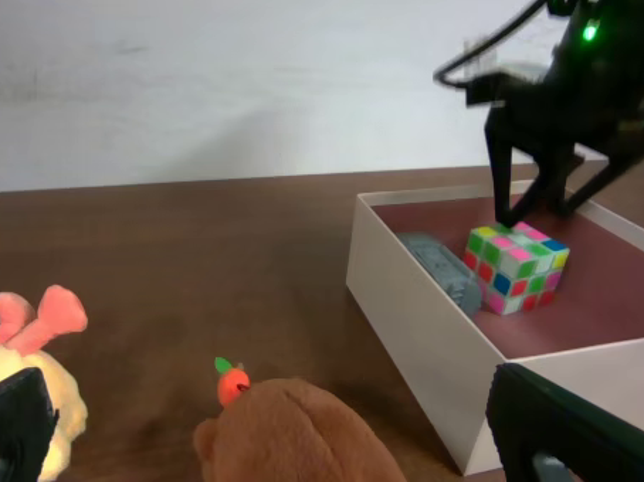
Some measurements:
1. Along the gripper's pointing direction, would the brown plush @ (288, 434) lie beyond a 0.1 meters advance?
Nope
